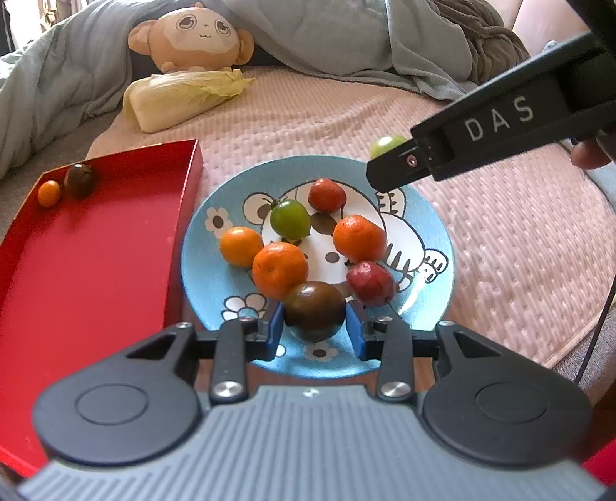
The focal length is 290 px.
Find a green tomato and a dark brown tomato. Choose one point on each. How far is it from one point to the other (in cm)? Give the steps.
Green tomato: at (289, 218), depth ≈ 22.2 cm
Dark brown tomato: at (314, 310), depth ≈ 14.4 cm
Gap across the image ≈ 5.5 cm
Depth gap = 22.2 - 14.4 = 7.8 cm
Total distance = √(gap across the image² + depth gap²) = √(5.5² + 7.8²) = 9.5 cm
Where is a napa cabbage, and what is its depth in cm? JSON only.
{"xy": [180, 96], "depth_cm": 33.4}
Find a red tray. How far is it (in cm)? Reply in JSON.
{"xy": [96, 278], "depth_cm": 19.7}
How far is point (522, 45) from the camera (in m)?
0.46
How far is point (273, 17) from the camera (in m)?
0.42
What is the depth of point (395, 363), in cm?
7.2
